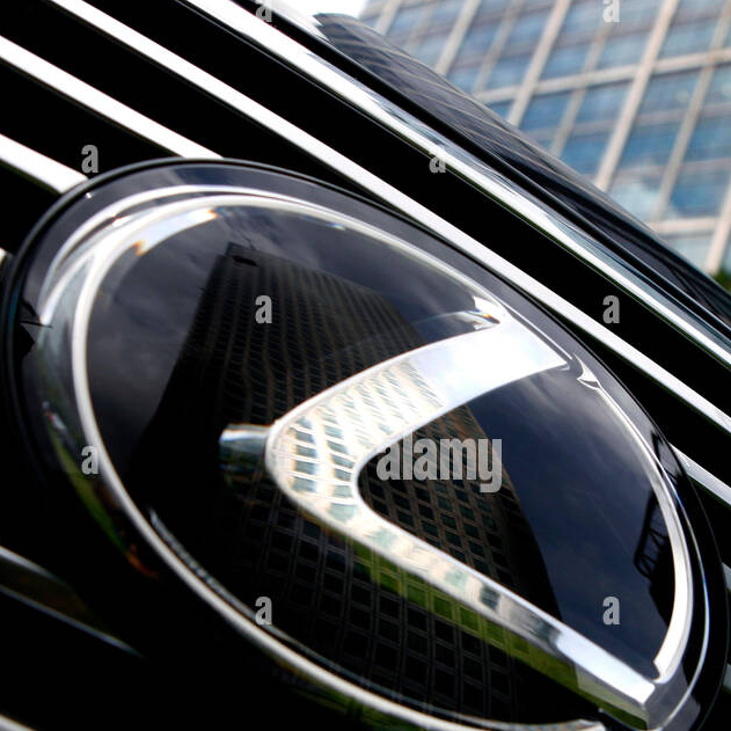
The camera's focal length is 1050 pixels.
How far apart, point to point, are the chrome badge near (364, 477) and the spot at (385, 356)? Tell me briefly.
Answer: Around 2.9 centimeters.
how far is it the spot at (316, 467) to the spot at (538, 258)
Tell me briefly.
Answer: Best guess: 10.5 centimeters.
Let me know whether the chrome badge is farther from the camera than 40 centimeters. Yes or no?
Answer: No.
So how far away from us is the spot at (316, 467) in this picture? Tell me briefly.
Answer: 17.9 centimeters, roughly.
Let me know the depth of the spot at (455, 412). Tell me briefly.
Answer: The camera is 20.2 centimeters from the spot at (455, 412).
